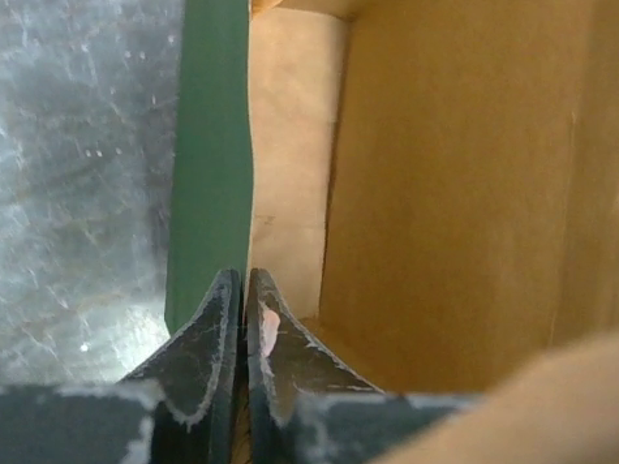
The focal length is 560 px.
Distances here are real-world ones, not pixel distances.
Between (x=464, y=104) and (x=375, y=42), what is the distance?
98 mm

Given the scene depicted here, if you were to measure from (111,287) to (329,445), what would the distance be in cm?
37.6

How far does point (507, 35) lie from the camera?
0.822 ft

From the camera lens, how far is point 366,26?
14.04 inches

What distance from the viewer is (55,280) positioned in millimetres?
360

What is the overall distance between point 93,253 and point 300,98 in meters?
0.18

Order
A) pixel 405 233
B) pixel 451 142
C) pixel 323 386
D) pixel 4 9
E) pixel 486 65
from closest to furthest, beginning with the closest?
pixel 323 386
pixel 486 65
pixel 451 142
pixel 405 233
pixel 4 9

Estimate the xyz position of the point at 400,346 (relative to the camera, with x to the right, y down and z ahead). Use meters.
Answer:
(0.048, 0.061, 0.312)

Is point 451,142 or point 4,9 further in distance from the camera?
point 4,9

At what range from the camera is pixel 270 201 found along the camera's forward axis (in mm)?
391

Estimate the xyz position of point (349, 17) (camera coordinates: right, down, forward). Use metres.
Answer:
(0.026, -0.143, 0.374)

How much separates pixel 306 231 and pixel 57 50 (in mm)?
209

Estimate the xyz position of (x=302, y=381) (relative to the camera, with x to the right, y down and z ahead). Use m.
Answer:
(-0.001, 0.021, 0.079)

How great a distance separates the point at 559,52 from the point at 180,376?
0.21 metres

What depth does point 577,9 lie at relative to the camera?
0.722ft

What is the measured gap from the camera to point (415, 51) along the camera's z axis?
0.31 m

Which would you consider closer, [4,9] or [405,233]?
[405,233]

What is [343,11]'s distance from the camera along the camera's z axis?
1.203 ft

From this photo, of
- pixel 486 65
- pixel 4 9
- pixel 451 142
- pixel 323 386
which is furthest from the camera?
pixel 4 9

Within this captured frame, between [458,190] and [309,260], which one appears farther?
[309,260]

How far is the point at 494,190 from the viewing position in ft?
0.84

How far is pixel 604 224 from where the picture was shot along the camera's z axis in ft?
0.69

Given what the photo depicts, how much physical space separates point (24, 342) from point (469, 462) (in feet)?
1.24
